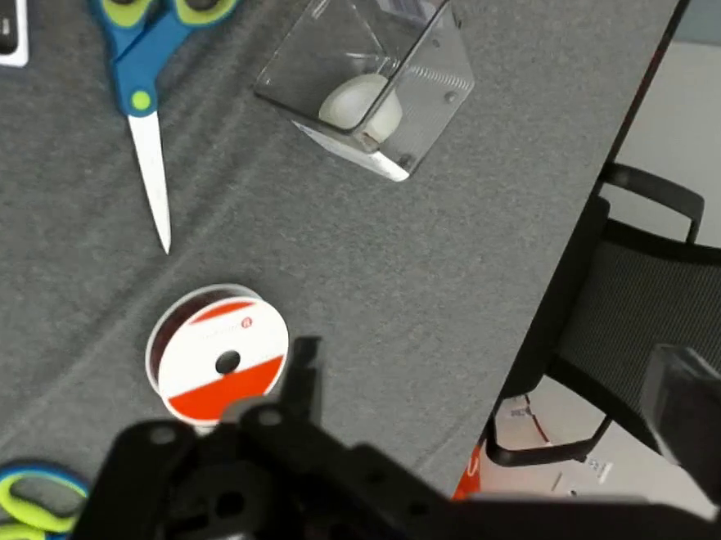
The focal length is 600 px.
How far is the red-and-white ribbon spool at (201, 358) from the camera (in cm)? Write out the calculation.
Real size ~ 9.9 cm
Opposite edges: (153, 387), (279, 313)
Apparent size = sqrt((279 - 153)**2 + (387 - 313)**2) = 146 px
Distance from the camera = focal length * real size / apparent size = 600 * 9.9 / 146 = 40.7 cm
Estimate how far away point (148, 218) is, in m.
0.376
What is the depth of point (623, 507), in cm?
9.5
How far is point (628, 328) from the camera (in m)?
1.271
